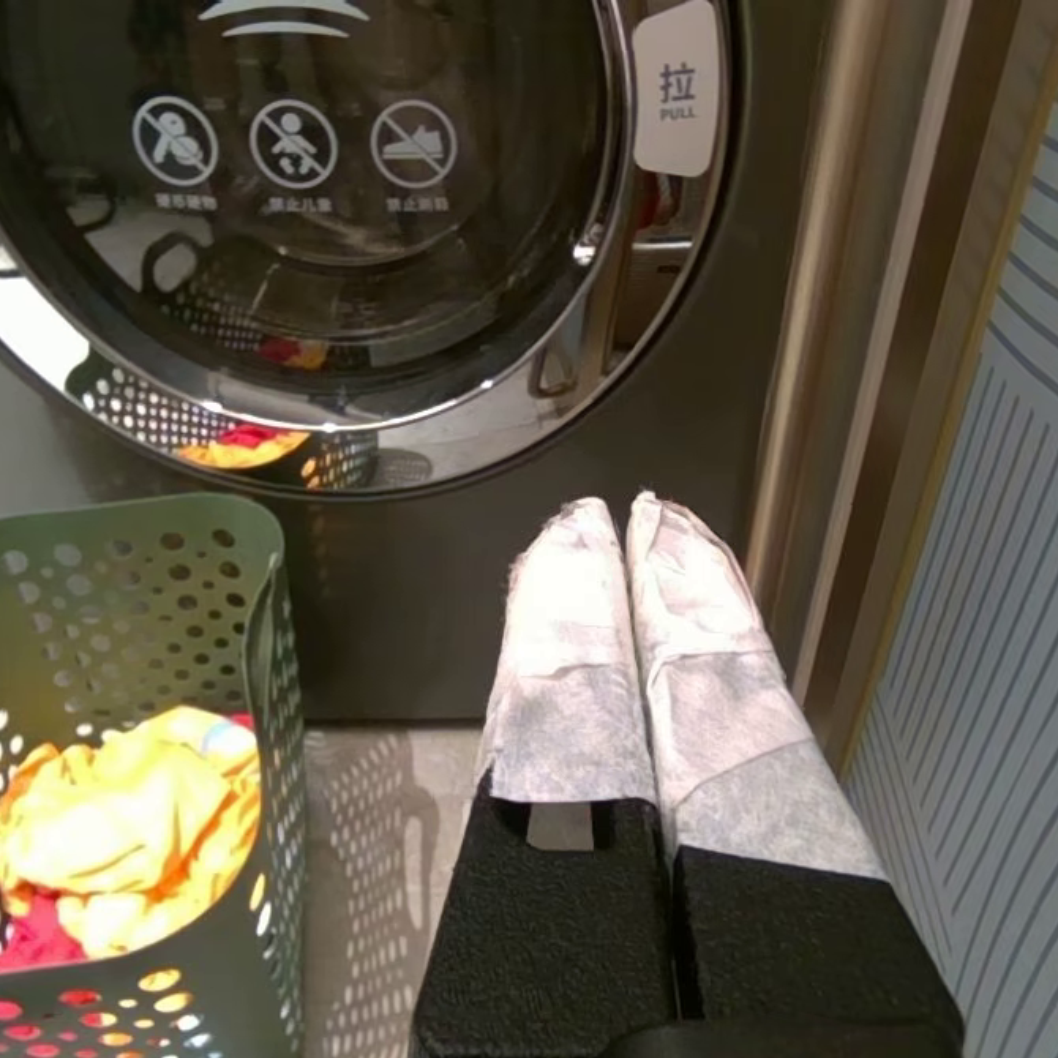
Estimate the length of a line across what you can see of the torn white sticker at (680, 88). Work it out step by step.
Physical size ≈ 4.9 cm
Endpoints: (635, 88), (720, 88)
Apparent size = 720 - 635 = 85 px
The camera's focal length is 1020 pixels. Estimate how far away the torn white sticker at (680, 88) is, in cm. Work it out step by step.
Distance = focal length * physical size / apparent size = 1020 * 4.9 / 85 = 58.8 cm
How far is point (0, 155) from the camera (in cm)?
60.2
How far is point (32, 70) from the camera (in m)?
0.573
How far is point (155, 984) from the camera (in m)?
0.510
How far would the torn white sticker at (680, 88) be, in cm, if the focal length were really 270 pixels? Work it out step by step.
Distance = focal length * physical size / apparent size = 270 * 4.9 / 85 = 15.6 cm
